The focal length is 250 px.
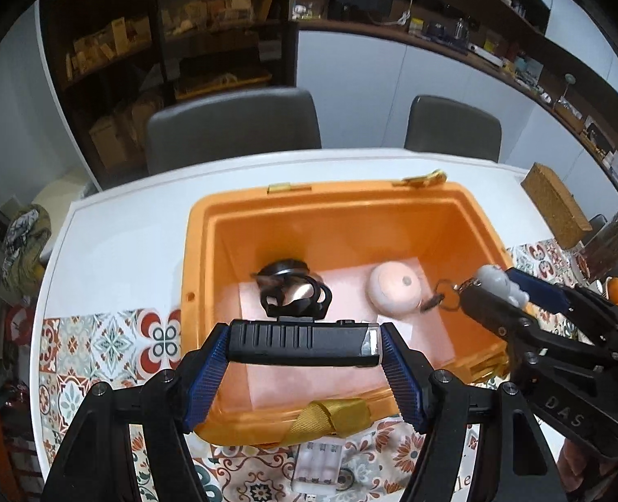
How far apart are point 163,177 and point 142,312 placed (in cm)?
29.0

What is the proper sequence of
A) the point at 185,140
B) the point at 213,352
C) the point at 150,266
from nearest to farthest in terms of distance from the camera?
the point at 213,352
the point at 150,266
the point at 185,140

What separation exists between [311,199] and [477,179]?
1.791 ft

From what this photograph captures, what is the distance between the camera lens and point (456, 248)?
0.26 metres

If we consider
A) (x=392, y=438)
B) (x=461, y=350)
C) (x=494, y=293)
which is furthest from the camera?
(x=461, y=350)

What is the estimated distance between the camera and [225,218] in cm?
21.3

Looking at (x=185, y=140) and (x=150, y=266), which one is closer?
(x=150, y=266)

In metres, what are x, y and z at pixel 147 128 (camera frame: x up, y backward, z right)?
(0.257, -0.390, -0.329)

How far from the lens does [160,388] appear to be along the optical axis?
0.06 meters

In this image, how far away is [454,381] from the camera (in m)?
0.07

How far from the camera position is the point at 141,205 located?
15.61 inches

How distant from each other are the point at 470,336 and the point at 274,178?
1.317ft

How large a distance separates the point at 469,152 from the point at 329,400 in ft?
2.44

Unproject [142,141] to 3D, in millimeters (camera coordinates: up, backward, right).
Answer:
(472, -809, -694)

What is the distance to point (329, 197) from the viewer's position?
0.23m

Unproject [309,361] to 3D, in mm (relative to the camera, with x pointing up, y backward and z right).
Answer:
(-49, -103, 0)

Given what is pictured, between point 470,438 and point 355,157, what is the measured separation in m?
0.55

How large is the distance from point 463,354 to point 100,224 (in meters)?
0.64

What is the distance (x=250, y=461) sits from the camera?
19.8 centimetres

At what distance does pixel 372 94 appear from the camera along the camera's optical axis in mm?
777

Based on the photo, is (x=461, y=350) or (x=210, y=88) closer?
(x=461, y=350)

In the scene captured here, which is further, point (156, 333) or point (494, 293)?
point (156, 333)

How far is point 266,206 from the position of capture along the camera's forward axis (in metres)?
0.22
